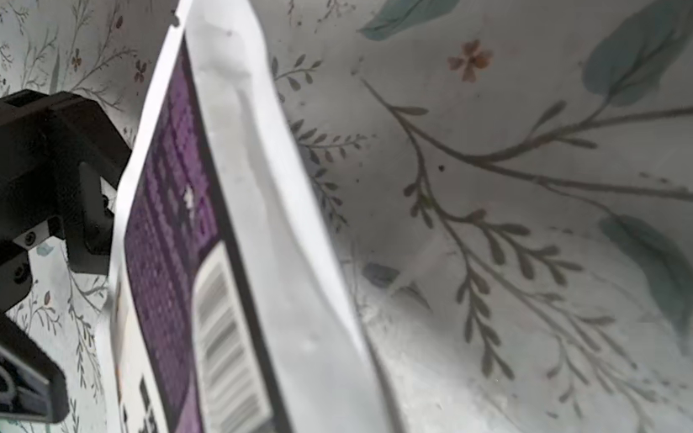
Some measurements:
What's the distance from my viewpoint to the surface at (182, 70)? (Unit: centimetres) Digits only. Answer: 9.9
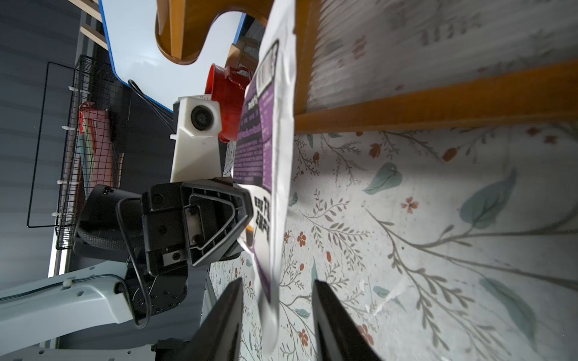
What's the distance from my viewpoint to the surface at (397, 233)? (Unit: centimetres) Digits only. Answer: 14.4
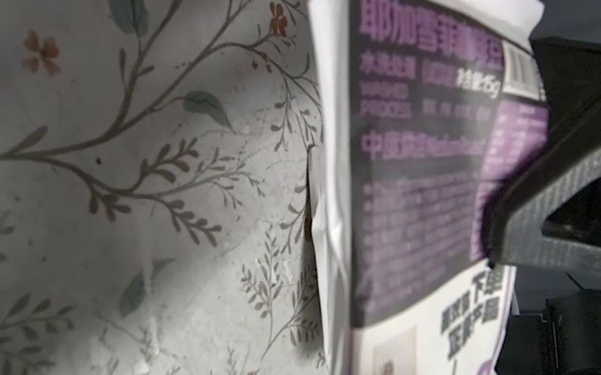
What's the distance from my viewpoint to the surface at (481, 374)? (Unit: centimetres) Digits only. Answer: 13.0
